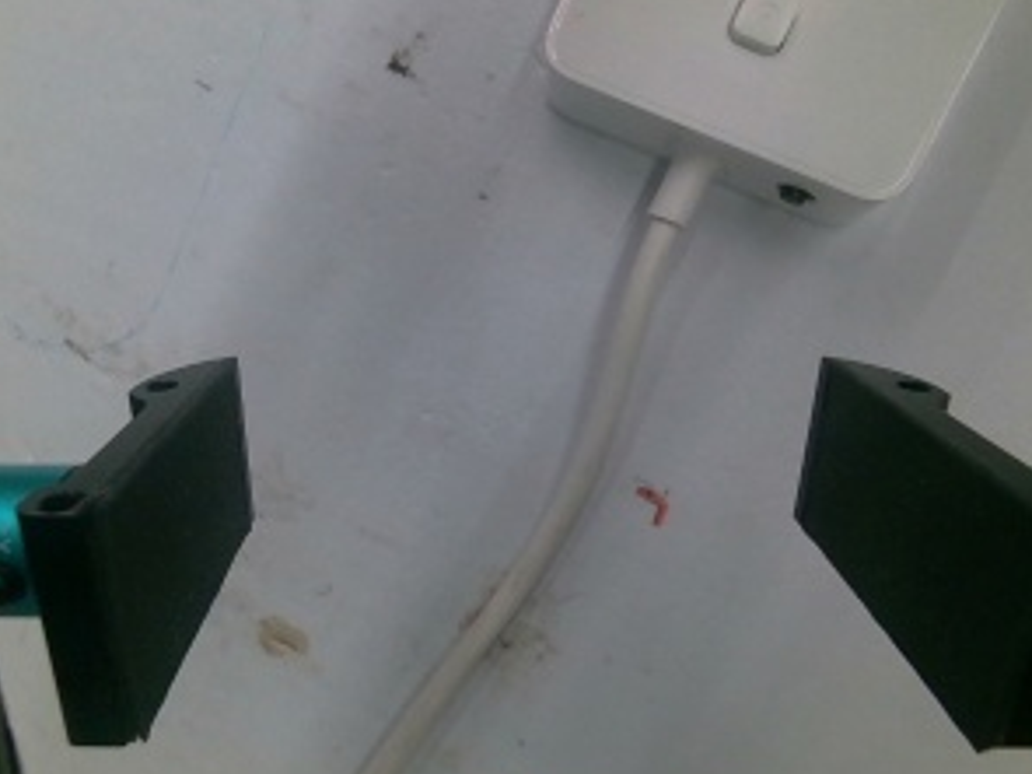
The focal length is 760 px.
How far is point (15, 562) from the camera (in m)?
0.076
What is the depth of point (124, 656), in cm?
7.3
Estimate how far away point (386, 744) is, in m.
0.210
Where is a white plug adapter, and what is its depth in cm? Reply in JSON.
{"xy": [781, 71], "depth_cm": 16.1}
